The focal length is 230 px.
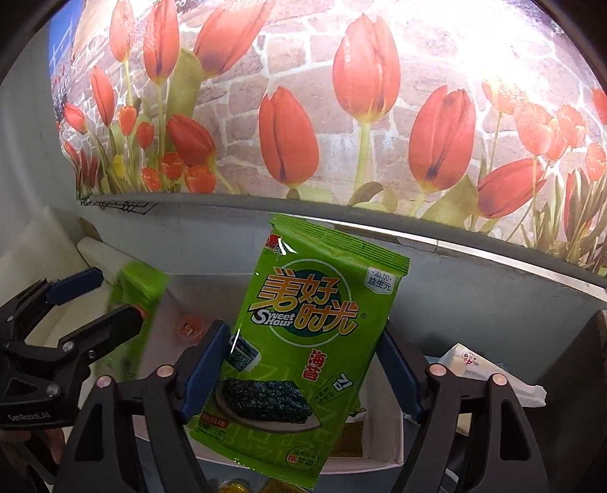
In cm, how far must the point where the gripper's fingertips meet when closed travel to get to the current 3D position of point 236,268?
35.2

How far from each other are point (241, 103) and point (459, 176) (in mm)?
219

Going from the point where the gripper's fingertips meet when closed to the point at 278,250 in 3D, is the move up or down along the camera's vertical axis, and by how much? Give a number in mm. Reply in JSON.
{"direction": "up", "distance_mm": 42}

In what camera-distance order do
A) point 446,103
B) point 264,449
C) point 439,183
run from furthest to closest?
1. point 439,183
2. point 446,103
3. point 264,449

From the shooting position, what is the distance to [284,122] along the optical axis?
19.2 cm

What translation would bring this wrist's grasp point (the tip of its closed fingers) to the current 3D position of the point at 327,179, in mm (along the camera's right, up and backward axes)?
(26, 118, -88)

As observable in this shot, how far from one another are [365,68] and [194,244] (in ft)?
1.456

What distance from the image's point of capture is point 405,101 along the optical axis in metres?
0.141

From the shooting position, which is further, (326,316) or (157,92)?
(157,92)

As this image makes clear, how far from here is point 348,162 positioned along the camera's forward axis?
199 millimetres

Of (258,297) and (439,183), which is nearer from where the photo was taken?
(258,297)

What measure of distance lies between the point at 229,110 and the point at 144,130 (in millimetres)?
161

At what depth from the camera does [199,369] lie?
8.0 cm

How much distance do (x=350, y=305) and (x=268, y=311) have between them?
1.50 inches

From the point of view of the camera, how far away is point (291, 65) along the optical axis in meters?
0.150

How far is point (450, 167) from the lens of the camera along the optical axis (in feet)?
0.530

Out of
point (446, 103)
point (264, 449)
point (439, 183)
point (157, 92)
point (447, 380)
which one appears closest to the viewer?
point (447, 380)

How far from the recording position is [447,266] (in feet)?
0.891

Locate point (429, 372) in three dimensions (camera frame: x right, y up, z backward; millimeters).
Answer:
(49, -42, -71)

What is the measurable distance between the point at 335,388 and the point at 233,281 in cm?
20.4

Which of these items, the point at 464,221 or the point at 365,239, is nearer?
the point at 464,221

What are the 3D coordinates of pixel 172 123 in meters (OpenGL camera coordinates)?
(-0.161, 0.175, -0.225)

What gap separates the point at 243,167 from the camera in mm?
239

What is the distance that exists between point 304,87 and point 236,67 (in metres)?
0.076

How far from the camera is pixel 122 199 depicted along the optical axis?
351 millimetres

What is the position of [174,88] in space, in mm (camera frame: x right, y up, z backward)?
(-149, 207, -189)

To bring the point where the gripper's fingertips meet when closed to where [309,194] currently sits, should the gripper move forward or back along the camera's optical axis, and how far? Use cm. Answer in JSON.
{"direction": "forward", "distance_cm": 10.6}
